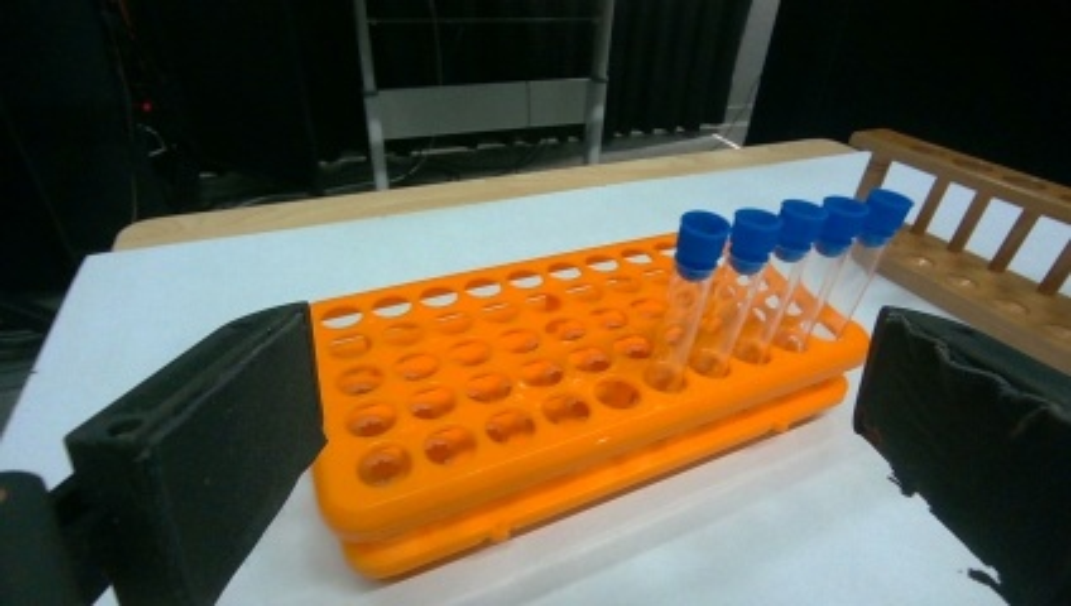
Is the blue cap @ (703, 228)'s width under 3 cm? Yes.
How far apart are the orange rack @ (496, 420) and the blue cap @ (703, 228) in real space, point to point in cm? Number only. 10.0
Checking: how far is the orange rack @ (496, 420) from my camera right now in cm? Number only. 20.2
